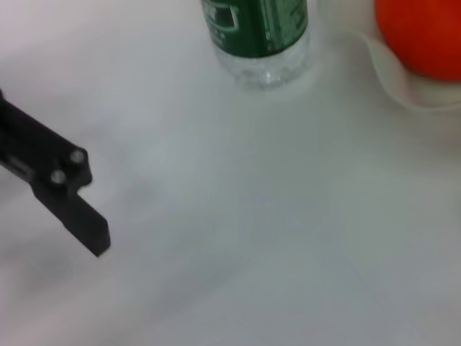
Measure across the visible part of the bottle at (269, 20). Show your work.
Actual size ≈ 5.6 cm
Edge pixels: (207, 24), (307, 18)
Size in pixels = √((307 - 207)² + (24 - 18)²) = 100 px
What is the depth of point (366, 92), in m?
0.338
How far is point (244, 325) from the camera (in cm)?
27.2
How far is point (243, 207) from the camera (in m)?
0.306
